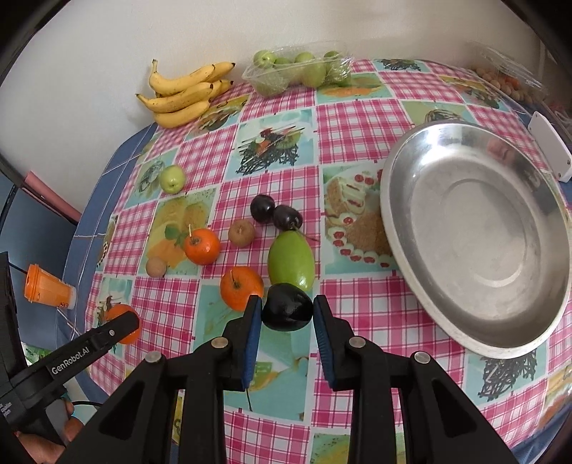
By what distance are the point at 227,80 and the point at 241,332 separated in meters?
0.520

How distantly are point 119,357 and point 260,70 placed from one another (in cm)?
52.7

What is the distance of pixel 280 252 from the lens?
6.53 inches

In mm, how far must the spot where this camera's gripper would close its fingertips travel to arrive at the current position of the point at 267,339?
61

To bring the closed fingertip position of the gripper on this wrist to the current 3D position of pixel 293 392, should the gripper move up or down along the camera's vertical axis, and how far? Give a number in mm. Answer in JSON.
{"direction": "down", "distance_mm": 80}

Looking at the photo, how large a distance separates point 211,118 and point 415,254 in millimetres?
408

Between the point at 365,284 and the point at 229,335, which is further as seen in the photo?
the point at 365,284

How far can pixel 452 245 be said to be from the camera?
0.492 feet

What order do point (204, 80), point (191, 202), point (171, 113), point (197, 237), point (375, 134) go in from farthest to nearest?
point (171, 113) > point (204, 80) > point (191, 202) > point (375, 134) > point (197, 237)

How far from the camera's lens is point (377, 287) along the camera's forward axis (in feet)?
0.528

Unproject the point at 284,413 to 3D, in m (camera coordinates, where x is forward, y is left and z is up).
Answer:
(0.139, 0.000, -0.135)

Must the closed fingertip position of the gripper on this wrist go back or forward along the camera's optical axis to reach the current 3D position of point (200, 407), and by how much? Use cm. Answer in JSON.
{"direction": "back", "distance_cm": 8.4}

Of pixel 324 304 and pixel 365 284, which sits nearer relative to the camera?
pixel 324 304

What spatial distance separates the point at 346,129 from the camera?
0.238 m

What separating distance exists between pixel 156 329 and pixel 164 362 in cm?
18.8

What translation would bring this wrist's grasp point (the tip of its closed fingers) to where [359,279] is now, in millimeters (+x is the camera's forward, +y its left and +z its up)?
(39, -59, 9)

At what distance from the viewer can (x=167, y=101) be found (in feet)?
1.158

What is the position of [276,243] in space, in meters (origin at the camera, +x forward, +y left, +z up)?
(0.173, 0.007, 0.001)

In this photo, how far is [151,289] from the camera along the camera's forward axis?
0.769 feet

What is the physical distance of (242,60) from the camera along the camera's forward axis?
0.351m

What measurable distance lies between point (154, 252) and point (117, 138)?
63.2 cm

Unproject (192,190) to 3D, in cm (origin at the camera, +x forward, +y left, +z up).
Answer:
(28.1, 12.9, 7.7)

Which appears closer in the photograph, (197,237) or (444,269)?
(444,269)

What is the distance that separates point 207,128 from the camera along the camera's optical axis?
1.116 ft

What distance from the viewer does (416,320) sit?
0.141 m

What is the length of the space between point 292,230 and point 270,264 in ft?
0.137

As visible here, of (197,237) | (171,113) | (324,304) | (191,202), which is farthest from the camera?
(171,113)
